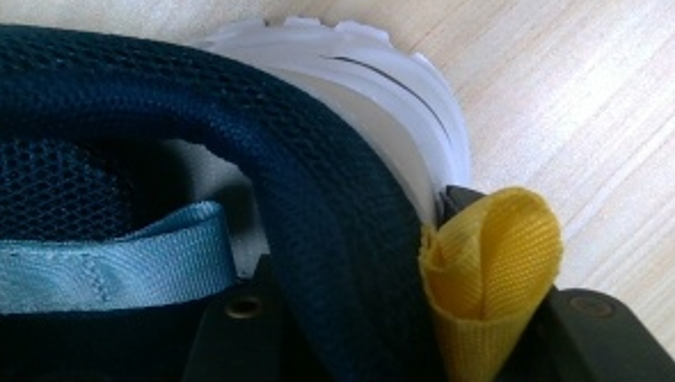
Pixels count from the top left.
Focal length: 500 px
- Which would the camera see as farther away: the surface at column 451, row 53 or the surface at column 239, row 362? Format: JSON
- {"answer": "surface at column 451, row 53"}
- Check: the surface at column 609, row 90 nearer than 99 mm to camera? Format: JSON
- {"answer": false}
- Please tell me the depth of the surface at column 316, row 332 as seen from the camera. Give it in millimeters. Format: JSON
- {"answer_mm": 65}
- camera to the surface at column 335, row 259 distance pls
Give it in millimeters. Format: JSON
- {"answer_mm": 65}
- From the camera's point of view, is the surface at column 278, row 17 or the surface at column 234, row 136 farther away? Format: JSON
- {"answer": "surface at column 278, row 17"}
- Estimate how far the surface at column 609, row 90 lies from the surface at column 239, row 362 in the physical scene. Give it in millimeters. Format: JSON
- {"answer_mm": 146}
